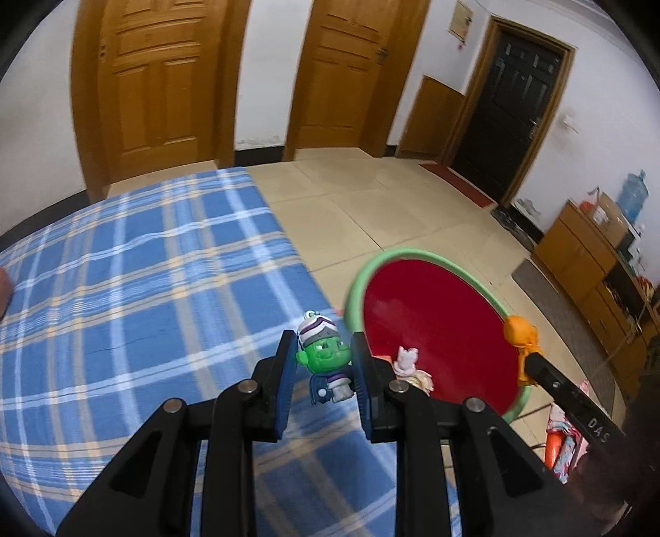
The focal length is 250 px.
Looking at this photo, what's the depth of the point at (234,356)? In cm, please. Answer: roughly 16.8 centimeters
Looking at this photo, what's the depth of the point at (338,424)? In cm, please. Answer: roughly 15.0 centimeters
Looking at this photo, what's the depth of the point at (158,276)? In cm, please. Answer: roughly 19.6 centimeters
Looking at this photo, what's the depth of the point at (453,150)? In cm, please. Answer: roughly 235.1 centimeters
